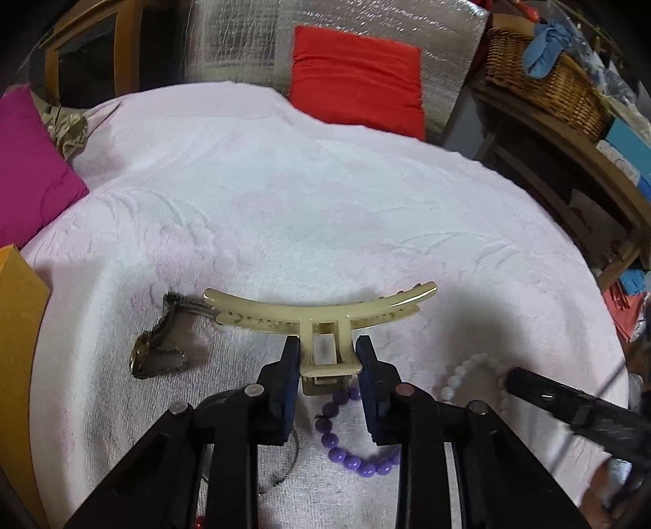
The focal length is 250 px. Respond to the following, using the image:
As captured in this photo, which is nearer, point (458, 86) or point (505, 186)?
point (505, 186)

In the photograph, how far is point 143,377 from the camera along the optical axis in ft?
0.360

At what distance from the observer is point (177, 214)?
195 millimetres

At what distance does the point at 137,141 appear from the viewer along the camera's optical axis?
0.278m

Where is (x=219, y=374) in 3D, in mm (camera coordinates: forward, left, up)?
(127, 60, -54)

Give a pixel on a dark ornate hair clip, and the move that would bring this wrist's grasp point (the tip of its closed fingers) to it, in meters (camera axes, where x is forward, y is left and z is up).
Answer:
(161, 350), offset (-0.007, 0.099, -0.008)

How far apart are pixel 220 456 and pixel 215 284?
5.07 inches

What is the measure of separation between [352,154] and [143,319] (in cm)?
32.3

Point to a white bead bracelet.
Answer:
(468,374)

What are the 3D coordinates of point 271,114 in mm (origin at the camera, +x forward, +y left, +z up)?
(324, 84, 260)

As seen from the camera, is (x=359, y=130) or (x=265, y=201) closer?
(x=265, y=201)

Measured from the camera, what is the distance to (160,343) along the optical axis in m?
0.128

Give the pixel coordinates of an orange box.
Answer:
[16,346]

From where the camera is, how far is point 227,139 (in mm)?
307

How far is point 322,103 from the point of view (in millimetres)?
504

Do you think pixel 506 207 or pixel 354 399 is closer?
pixel 354 399

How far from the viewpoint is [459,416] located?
6.4cm

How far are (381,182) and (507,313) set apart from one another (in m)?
0.206

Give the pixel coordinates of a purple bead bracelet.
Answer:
(350,456)

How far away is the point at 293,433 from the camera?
0.115 m

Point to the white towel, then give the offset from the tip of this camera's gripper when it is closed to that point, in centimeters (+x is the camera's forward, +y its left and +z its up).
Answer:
[326,204], offset (10.4, -0.1, 10.8)

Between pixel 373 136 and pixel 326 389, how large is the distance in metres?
0.460

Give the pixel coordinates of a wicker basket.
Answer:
(545, 81)
